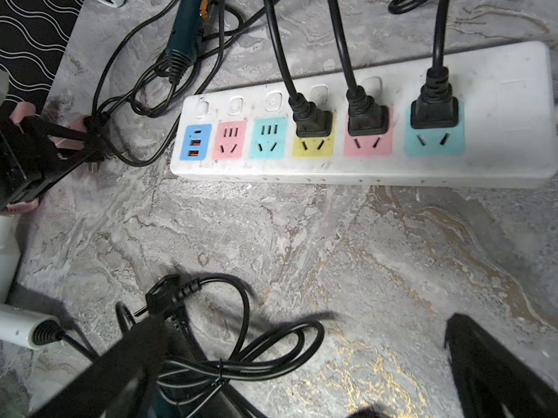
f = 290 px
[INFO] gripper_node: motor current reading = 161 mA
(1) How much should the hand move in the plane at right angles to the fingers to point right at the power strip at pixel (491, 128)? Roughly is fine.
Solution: right: 101 mm; up: 30 mm
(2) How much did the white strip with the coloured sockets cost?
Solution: I can't tell what it cost from a photo.
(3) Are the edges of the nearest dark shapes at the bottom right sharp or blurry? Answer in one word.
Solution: Blurry.
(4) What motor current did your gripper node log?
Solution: The gripper node logged a motor current of 161 mA.
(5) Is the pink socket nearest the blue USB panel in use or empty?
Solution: That pink socket is empty, with nothing plugged into it.
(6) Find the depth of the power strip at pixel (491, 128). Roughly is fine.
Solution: approx. 171 mm
